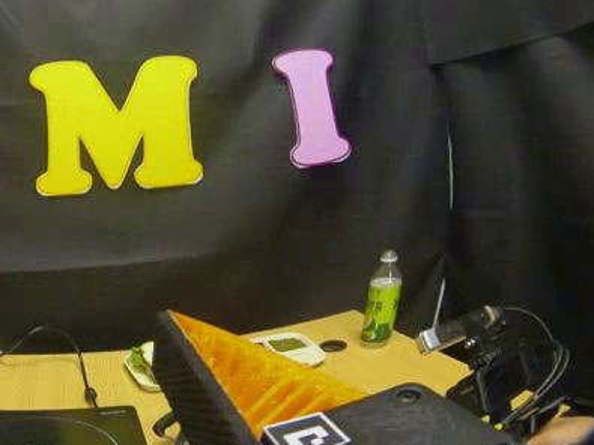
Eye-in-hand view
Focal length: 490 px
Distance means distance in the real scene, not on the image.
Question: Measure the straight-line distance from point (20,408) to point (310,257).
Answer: A string stretched from point (20,408) to point (310,257) would measure 69.3cm.

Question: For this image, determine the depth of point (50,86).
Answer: From the viewpoint of this photo, point (50,86) is 79.3cm away.

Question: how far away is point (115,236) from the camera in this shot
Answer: The camera sees point (115,236) at a depth of 90.1cm.

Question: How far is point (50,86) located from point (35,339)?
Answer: The 3D distance between point (50,86) and point (35,339) comes to 58.3cm.

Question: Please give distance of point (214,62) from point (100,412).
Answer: The straight-line distance between point (214,62) and point (100,412) is 78.2cm.

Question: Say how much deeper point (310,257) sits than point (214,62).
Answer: Taking point (214,62) as the reference, point (310,257) is farther away by 15.8cm.

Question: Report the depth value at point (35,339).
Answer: The image puts point (35,339) at a depth of 83.7cm.

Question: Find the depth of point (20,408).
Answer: The image puts point (20,408) at a depth of 61.0cm.

